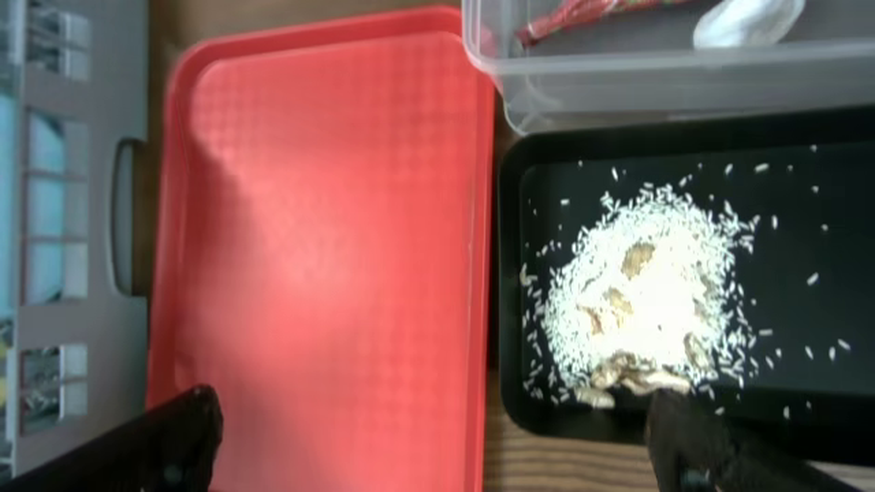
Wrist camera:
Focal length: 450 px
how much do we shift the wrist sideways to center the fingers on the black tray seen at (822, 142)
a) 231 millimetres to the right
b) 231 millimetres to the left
a)
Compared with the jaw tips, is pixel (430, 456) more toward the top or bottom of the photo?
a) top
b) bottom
b)
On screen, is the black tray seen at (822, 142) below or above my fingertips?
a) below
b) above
b)
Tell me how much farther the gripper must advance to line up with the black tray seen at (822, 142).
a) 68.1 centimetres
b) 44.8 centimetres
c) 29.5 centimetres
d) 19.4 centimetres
d)
